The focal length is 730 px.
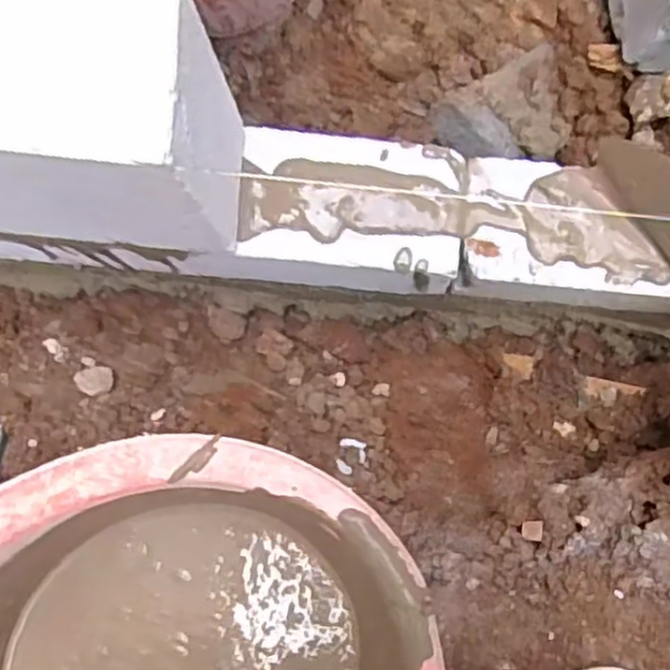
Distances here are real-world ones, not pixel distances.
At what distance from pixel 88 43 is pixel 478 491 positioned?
0.448 metres

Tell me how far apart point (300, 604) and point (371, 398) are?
299 millimetres

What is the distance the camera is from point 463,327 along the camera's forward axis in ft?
2.387

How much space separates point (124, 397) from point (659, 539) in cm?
49.8

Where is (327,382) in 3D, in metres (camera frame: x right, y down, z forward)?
(-0.003, 0.051, 0.735)

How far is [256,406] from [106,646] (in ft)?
0.947

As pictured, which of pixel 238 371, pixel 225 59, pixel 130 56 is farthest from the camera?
pixel 225 59

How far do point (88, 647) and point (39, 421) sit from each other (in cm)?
29.8

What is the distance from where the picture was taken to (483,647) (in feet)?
1.783

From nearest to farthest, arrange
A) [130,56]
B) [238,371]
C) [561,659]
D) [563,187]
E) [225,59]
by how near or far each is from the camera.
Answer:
1. [130,56]
2. [561,659]
3. [563,187]
4. [238,371]
5. [225,59]

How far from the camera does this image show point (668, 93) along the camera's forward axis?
750mm

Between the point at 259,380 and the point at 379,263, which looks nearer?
the point at 379,263

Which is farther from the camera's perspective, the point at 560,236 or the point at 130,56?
the point at 560,236

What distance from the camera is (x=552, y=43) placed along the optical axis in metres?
0.785

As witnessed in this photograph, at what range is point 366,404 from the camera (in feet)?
2.366

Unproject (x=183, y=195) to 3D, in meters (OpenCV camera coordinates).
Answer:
(-0.080, -0.074, 0.452)

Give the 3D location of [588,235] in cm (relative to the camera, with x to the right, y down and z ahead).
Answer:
(20.6, -7.7, 58.2)

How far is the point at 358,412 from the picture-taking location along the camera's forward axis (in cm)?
71.8

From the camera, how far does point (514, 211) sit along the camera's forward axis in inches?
23.34

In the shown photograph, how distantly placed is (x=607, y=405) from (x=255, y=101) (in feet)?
1.526

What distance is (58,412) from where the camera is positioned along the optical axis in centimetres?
71.5

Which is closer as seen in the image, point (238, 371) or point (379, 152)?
point (379, 152)

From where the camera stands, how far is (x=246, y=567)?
45.9 cm
